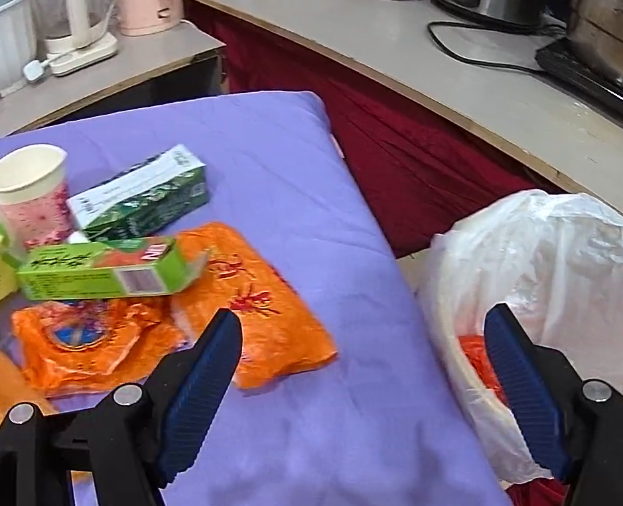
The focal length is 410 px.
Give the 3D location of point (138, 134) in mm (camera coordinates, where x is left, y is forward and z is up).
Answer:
(202, 428, 130)

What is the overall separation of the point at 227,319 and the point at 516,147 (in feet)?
1.285

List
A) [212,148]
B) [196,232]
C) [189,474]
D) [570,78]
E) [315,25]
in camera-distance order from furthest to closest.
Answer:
[315,25]
[570,78]
[212,148]
[196,232]
[189,474]

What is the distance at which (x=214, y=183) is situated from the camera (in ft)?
1.258

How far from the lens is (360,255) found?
0.339 m

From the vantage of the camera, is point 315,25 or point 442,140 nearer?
point 442,140

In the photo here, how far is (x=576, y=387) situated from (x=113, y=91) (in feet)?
2.256

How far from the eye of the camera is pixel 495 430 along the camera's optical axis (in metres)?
0.230

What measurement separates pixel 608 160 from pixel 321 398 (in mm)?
416

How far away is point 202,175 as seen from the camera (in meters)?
0.344

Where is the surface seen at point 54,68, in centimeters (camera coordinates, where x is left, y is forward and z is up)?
(47.1, 56.7, 30.3)

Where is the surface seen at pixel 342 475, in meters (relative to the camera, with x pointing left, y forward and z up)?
(-0.015, 0.229, -0.141)

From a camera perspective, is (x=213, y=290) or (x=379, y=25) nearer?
(x=213, y=290)

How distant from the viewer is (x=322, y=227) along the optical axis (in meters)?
0.357

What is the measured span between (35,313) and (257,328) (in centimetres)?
17.7

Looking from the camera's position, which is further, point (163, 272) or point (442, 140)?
point (442, 140)

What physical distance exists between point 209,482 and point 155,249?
0.506 feet

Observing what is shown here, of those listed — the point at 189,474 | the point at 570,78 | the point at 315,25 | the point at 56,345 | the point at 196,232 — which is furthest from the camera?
the point at 315,25

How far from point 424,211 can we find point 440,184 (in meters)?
0.079

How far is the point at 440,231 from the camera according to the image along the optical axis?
2.200 feet

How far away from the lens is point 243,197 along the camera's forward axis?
373 millimetres

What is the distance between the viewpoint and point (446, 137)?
49.5cm

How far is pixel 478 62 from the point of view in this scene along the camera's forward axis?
512 mm
